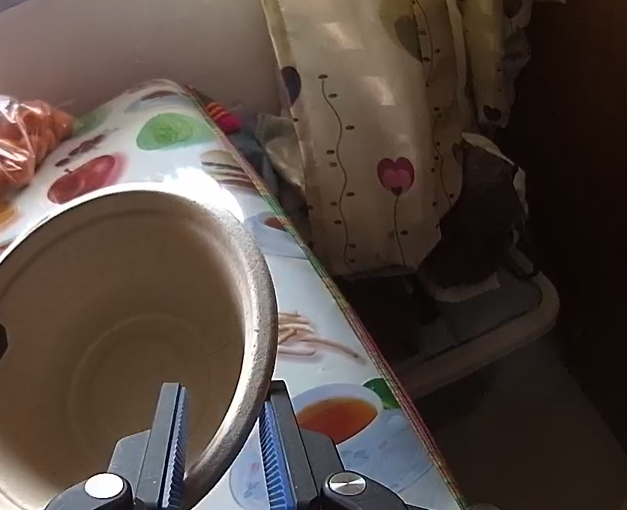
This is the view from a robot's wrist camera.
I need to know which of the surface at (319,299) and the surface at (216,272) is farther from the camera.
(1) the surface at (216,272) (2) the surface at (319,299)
2
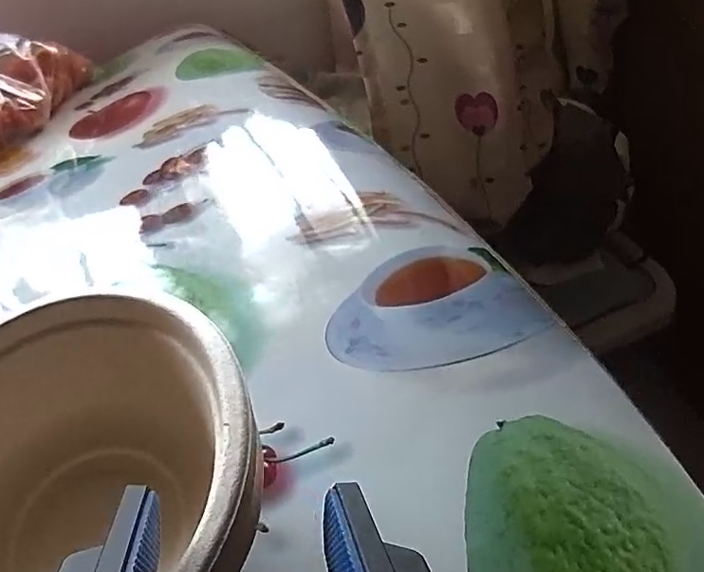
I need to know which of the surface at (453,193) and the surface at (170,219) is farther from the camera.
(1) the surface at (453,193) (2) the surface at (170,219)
1
